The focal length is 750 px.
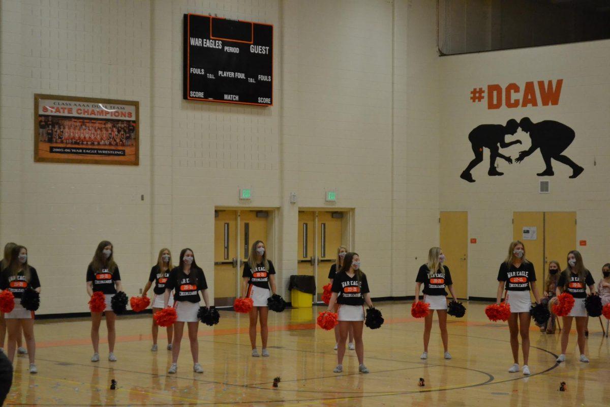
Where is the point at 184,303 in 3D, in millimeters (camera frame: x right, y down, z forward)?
(-1672, 1389, 10461)

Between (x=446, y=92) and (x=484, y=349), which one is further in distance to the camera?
(x=446, y=92)

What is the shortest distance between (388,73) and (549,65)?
443 cm

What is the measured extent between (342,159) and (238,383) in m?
11.9

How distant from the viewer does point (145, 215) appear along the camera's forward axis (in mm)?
17938

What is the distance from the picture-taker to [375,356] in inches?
479

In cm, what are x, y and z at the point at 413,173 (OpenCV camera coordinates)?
(318, -89, 2202)

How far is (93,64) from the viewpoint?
56.9ft

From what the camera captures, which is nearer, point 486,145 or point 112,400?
point 112,400

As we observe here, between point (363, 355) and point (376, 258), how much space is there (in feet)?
35.7

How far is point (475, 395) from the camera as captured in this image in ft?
29.9

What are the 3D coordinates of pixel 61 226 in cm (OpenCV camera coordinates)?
(-545, 52, 1686)

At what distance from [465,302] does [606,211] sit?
4522 millimetres

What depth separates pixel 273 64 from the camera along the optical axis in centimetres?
1972

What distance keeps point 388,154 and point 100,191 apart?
27.7 feet

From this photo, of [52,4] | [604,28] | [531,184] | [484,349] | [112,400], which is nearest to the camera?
[112,400]

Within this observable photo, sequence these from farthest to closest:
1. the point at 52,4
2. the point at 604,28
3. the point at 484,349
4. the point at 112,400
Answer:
1. the point at 604,28
2. the point at 52,4
3. the point at 484,349
4. the point at 112,400

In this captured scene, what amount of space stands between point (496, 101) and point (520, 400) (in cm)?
1370

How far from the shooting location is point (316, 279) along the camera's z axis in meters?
21.2

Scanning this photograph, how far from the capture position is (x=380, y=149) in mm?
21578

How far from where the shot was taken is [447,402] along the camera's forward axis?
871 cm

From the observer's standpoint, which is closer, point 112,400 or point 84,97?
point 112,400

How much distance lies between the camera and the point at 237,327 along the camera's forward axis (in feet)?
52.1
